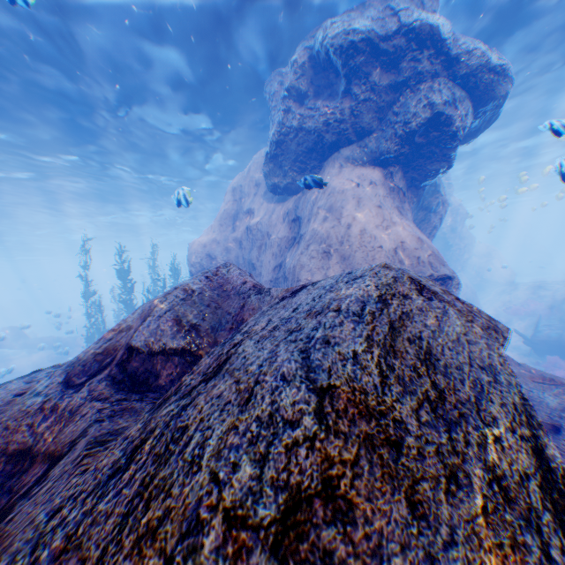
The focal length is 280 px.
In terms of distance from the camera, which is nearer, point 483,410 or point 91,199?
point 483,410

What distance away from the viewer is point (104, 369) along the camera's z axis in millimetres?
2838

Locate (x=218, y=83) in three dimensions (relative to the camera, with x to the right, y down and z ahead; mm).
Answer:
(-2405, -7482, 10617)

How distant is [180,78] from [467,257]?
2620 cm

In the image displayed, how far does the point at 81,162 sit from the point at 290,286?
1561cm

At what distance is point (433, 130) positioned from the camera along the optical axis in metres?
7.23

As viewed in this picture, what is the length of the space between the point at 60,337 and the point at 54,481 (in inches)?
1170

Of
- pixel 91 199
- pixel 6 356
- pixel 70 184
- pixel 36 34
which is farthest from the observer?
pixel 6 356

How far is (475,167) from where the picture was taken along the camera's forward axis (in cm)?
2512

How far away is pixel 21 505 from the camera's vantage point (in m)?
1.50

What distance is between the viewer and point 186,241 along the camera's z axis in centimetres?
5069

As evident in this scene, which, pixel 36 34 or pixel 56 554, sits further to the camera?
pixel 36 34

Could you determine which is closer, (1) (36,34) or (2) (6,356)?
(1) (36,34)

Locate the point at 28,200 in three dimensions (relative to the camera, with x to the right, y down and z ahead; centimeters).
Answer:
(-1875, -603, 2088)

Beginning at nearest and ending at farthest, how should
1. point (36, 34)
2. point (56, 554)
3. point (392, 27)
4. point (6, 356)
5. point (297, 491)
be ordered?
point (297, 491) < point (56, 554) < point (392, 27) < point (36, 34) < point (6, 356)

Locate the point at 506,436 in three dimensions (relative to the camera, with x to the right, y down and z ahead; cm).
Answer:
(100, 69, 127)

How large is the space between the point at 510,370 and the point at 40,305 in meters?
75.5

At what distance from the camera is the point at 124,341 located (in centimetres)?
316

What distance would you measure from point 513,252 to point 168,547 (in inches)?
2564

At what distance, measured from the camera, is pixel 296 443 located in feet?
3.17

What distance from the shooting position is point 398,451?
1.07 meters

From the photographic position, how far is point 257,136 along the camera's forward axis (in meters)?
15.0

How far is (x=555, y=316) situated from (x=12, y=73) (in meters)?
30.5
